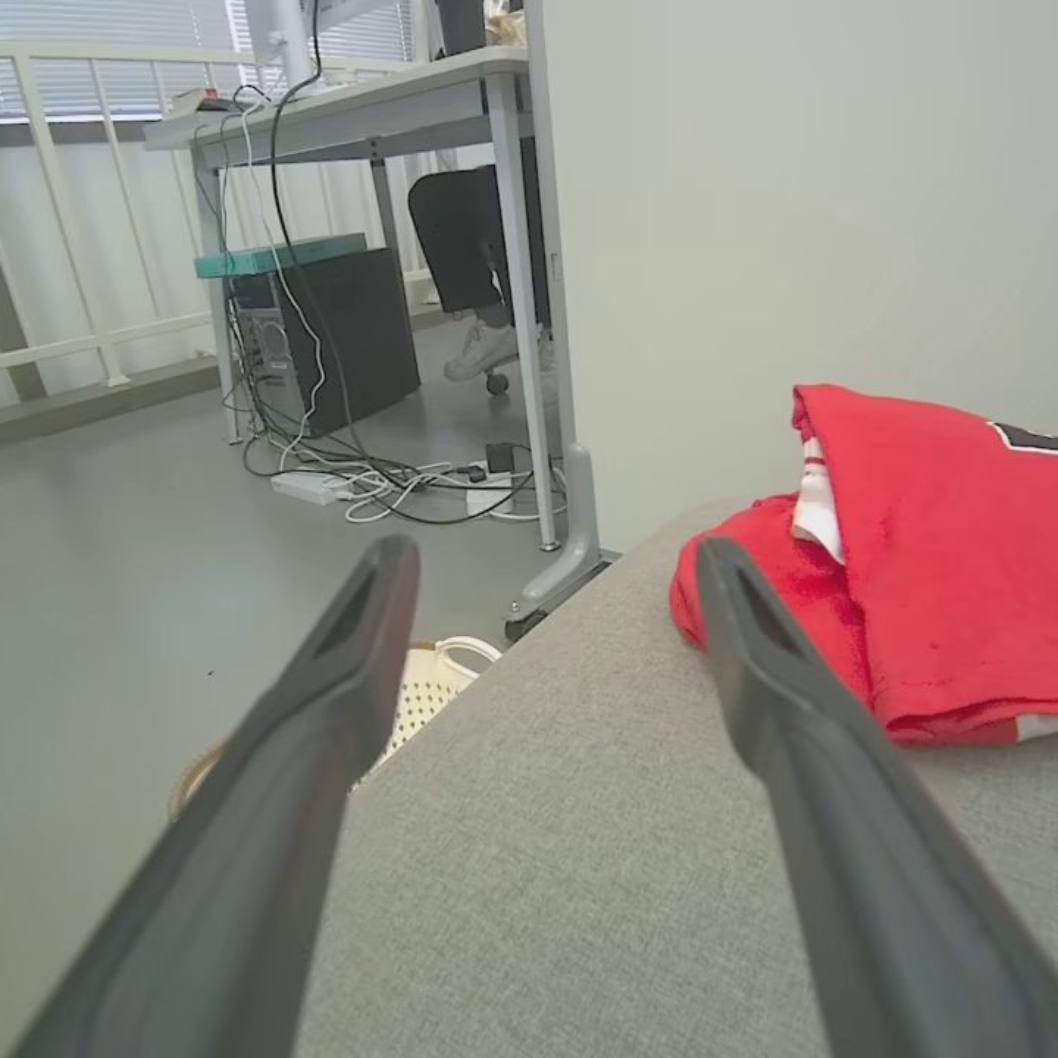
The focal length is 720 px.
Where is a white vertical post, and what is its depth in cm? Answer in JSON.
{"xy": [22, 60], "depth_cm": 195.2}
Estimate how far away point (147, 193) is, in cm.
233.4
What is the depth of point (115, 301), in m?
2.354
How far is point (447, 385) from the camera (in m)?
2.262
